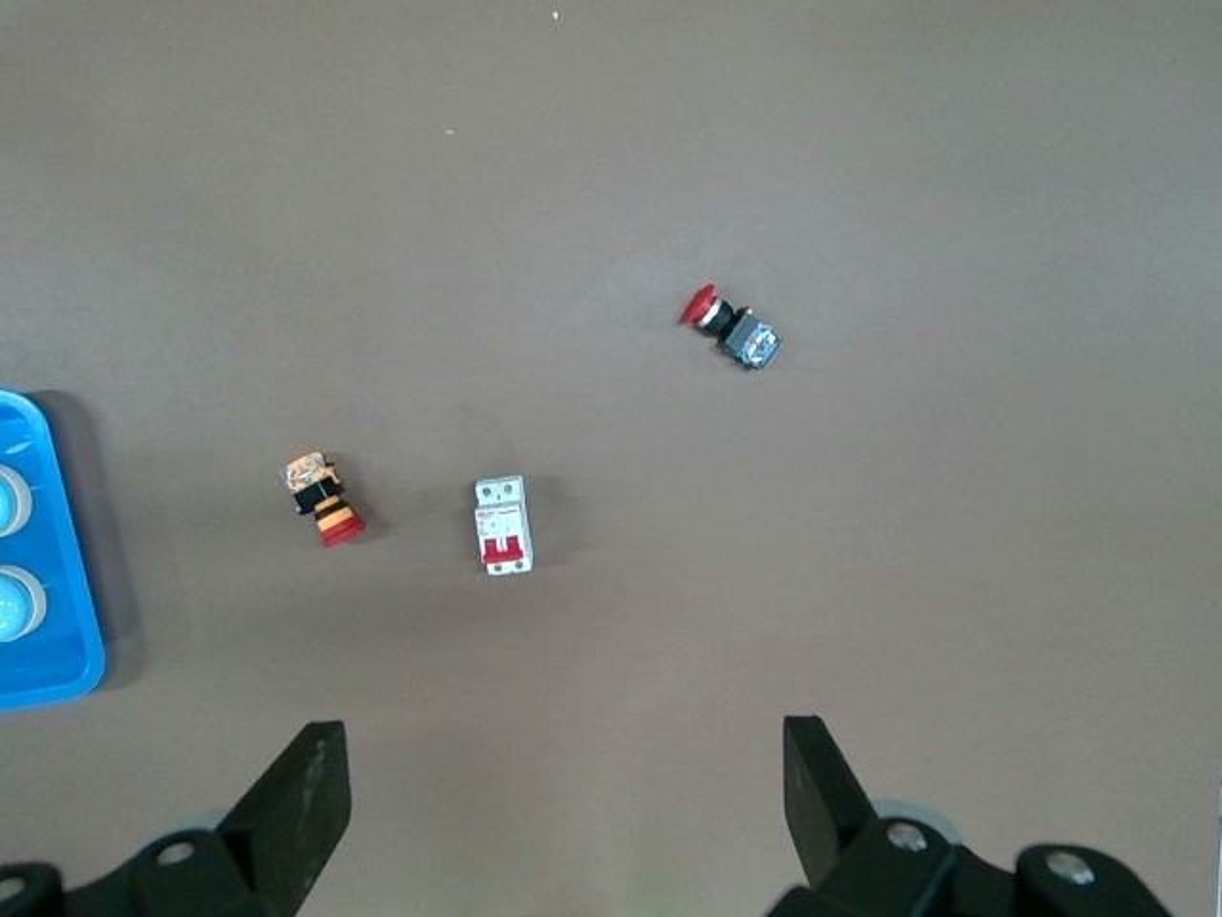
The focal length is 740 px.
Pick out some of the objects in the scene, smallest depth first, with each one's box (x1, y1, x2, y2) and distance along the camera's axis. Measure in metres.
- white circuit breaker: [475, 476, 533, 575], 0.585 m
- orange toy figure: [281, 451, 367, 548], 0.607 m
- blue plastic tray: [0, 390, 105, 711], 0.639 m

